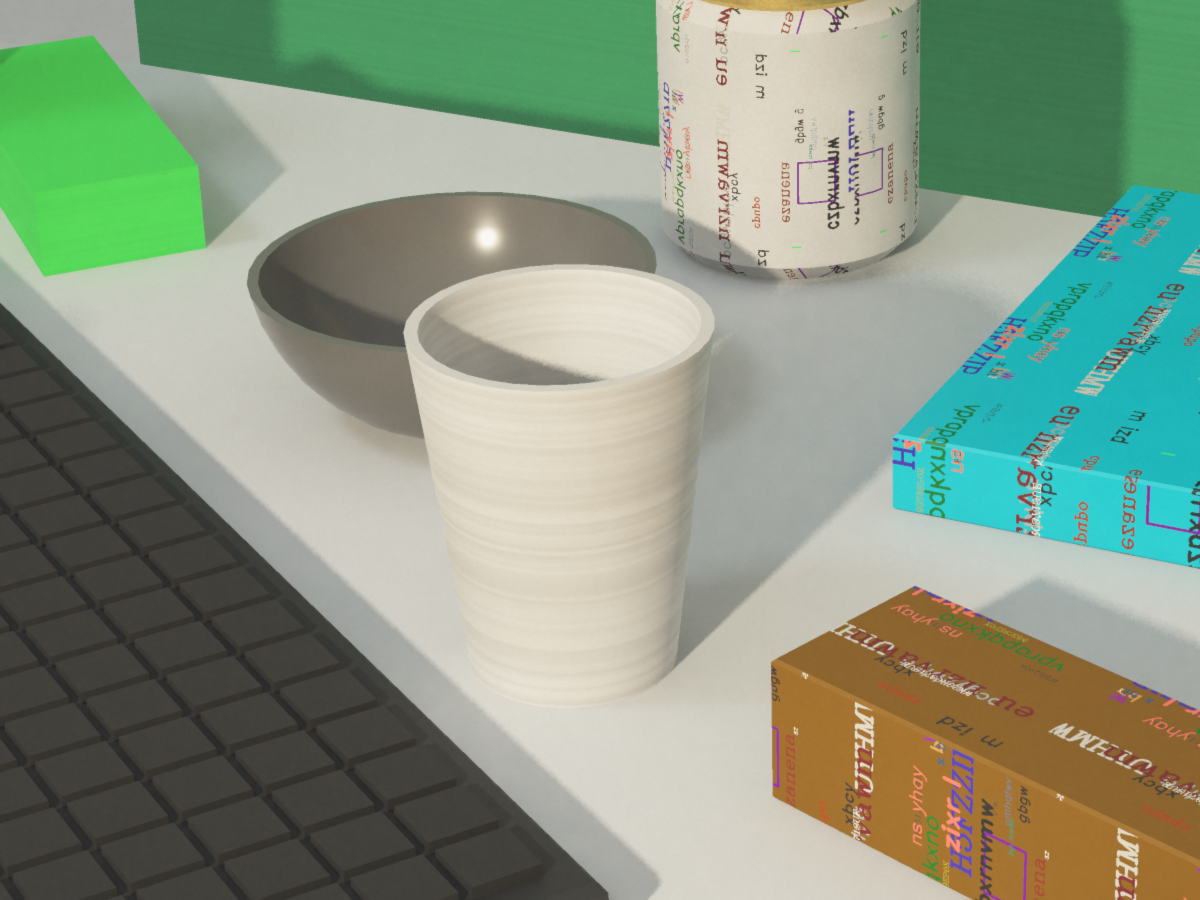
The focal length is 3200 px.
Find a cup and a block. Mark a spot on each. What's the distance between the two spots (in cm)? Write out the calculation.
Cup: at (565, 470), depth: about 69.0 cm
Block: at (90, 162), depth: about 97.2 cm
Gap across the image: about 17.4 cm
Depth gap = 97.2 - 69.0 = 28.2 cm
Straight-line distance = sqrt(gap across the image^2 + depth gap^2) = sqrt(17.4^2 + 28.2^2) = 33.1 cm
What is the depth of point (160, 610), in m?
0.738
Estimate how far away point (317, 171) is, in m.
1.034
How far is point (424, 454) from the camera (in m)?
0.845
